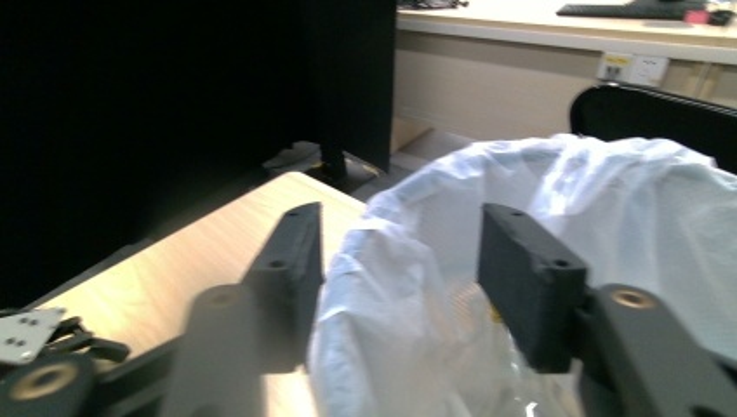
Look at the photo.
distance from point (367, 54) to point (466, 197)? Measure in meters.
It comes to 1.340m.
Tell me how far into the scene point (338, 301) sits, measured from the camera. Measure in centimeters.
The camera is 14.8cm from point (338, 301).
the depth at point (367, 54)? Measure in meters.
Looks like 1.429m.
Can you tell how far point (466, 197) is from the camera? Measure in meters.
I'd estimate 0.219m.
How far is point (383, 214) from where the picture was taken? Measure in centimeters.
Depth: 18.8cm.
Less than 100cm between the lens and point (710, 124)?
Yes.
